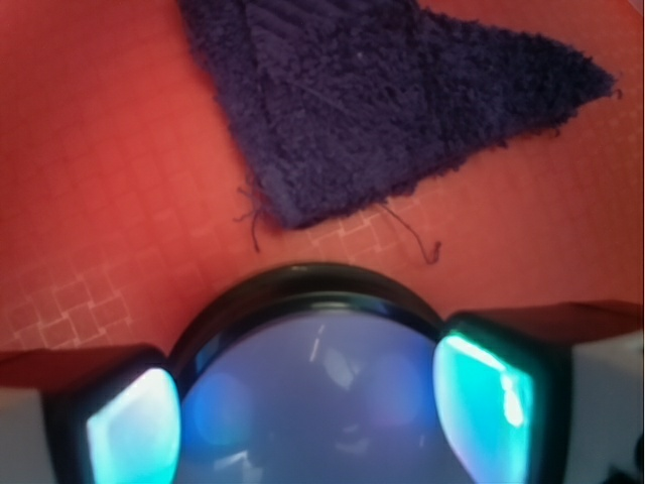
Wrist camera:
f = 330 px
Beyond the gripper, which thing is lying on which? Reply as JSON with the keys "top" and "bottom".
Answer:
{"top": "dark blue cloth", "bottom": "red surface"}
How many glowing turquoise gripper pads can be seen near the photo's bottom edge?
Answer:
Two
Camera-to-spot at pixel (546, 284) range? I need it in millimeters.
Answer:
around 102mm
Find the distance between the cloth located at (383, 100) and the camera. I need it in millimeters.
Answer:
around 80mm
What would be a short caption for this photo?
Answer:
Frayed dark blue cloth in front of a gripper
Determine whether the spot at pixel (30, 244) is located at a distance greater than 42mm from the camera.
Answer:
yep
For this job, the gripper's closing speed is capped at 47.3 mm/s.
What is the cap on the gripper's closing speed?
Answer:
47.3 mm/s
